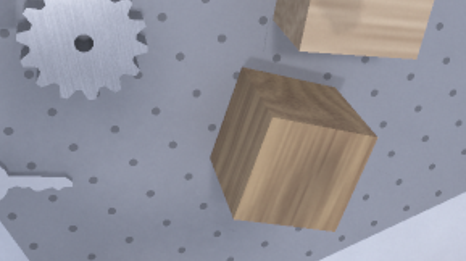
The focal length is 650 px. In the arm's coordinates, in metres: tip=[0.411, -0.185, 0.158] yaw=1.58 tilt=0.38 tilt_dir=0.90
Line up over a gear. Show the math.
Gear: at (74, 20)
Going straight down, the gripper lands at: (152, 23)
Gap right in the picture ≈ -0.028 m
Gap up in the picture ≈ 0.007 m
Picture right, in the arm's axes = (cos(yaw), sin(yaw)) = (cos(1.58), sin(1.58)) = (-0.009, 1.000)
Picture up, in the arm's axes = (-sin(yaw), cos(yaw)) = (-1.000, -0.009)
Move = gap right * picture right + gap up * picture up = -0.028 * (-0.009, 1.000) + 0.007 * (-1.000, -0.009) = (-0.007, -0.028) m
Goal = tip + move = (0.411, -0.185) + (-0.007, -0.028) = (0.404, -0.213) m
Length of the move = sqrt((-0.007)^2 + (-0.028)^2) = 0.029 m
Already lined up (within 0.02 m)? 0.029 >= 0.02, so no
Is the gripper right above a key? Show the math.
Key: at (4, 179)
Going straight down, the gripper lands at: (152, 23)
Gap right in the picture ≈ -0.061 m
Gap up in the picture ≈ -0.056 m
Picture right, in the arm's axes = (cos(yaw), sin(yaw)) = (cos(1.58), sin(1.58)) = (-0.009, 1.000)
Picture up, in the arm's axes = (-sin(yaw), cos(yaw)) = (-1.000, -0.009)
Move = gap right * picture right + gap up * picture up = -0.061 * (-0.009, 1.000) + (-0.056) * (-1.000, -0.009) = (0.057, -0.060) m
Goal = tip + move = (0.411, -0.185) + (0.057, -0.060) = (0.468, -0.245) m
Length of the move = sqrt(0.057^2 + (-0.060)^2) = 0.083 m
Lined up (within 0.02 m)? 0.083 >= 0.02, so no
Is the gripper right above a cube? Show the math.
Cube: at (289, 152)
Going straight down, the gripper lands at: (152, 23)
Gap right in the picture ≈ 0.040 m
Gap up in the picture ≈ -0.036 m
Picture right, in the arm's axes = (cos(yaw), sin(yaw)) = (cos(1.58), sin(1.58)) = (-0.009, 1.000)
Picture up, in the arm's axes = (-sin(yaw), cos(yaw)) = (-1.000, -0.009)
Move = gap right * picture right + gap up * picture up = 0.040 * (-0.009, 1.000) + (-0.036) * (-1.000, -0.009) = (0.036, 0.040) m
Goal = tip + move = (0.411, -0.185) + (0.036, 0.040) = (0.447, -0.145) m
Length of the move = sqrt(0.036^2 + 0.040^2) = 0.054 m
Lined up (within 0.02 m)? 0.054 >= 0.02, so no
